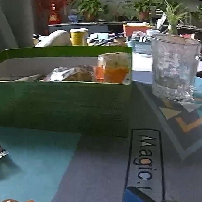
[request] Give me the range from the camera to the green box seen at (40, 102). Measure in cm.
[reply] 26.8
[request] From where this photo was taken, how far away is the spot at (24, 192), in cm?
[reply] 18.7
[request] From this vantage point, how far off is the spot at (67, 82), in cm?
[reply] 25.1
